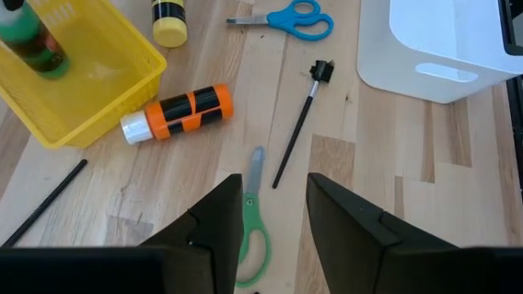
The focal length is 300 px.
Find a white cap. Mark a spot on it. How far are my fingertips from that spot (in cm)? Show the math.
Where the fingertips would meet: at (279, 188), depth ~ 11.0 cm
White cap: at (133, 121), depth ~ 25.8 cm
Ahead = object depth - fingertip depth = 25.8 - 11.0 = 14.8 cm
Right of the fingertips ~ -11.2 cm
Down from the fingertips ~ -3.2 cm
Straight-line distance = sqrt(ahead**2 + right**2 + down**2) = sqrt(14.8**2 + (-11.2)**2 + (-3.2)**2) = 18.8 cm
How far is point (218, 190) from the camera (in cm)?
8.8
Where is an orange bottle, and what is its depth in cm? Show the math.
Location: (174, 115)
Edges: (124, 131), (231, 100)
Apparent span = sqrt((231 - 124)**2 + (131 - 100)**2) = 111 px
Physical span ~ 9.7 cm
Depth = focal length * physical span / apparent span = 300 * 9.7 / 111 = 26.2 cm
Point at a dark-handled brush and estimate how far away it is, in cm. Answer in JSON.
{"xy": [321, 70], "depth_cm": 32.5}
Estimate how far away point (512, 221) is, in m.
0.300
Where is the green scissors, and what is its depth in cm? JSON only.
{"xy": [252, 219], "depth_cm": 27.0}
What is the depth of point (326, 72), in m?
0.326
